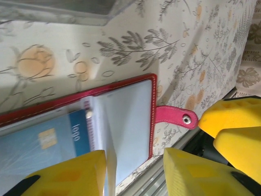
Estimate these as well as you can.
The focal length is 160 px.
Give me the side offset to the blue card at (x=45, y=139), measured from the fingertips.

Probably 51 mm left.

